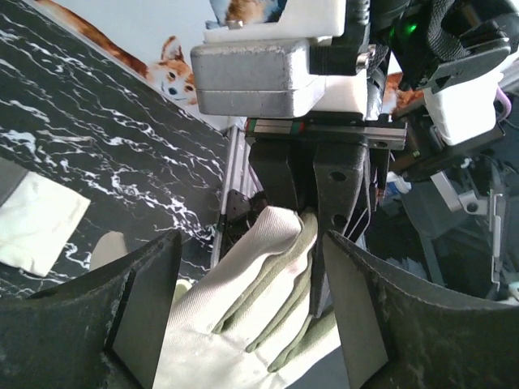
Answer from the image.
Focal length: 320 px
Straight-line range from the fingertips to the fabric at pixel 42,212: 39.0 cm.
The distance separating the glove from the fingertips is 6.1 cm.
